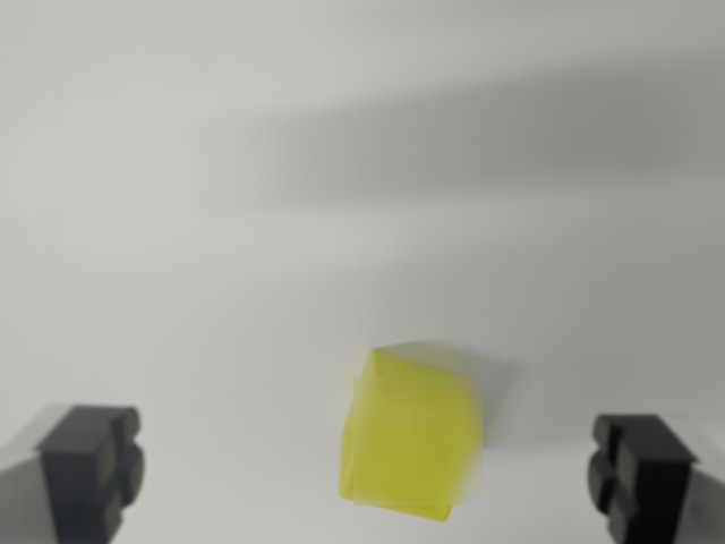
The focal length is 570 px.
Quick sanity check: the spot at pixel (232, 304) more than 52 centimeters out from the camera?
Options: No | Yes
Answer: No
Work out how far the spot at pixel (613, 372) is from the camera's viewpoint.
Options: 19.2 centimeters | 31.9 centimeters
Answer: 31.9 centimeters
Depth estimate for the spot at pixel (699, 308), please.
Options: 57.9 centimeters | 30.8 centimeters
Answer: 30.8 centimeters
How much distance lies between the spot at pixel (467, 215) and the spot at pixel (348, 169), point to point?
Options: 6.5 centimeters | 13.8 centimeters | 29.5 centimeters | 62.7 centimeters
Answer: 6.5 centimeters
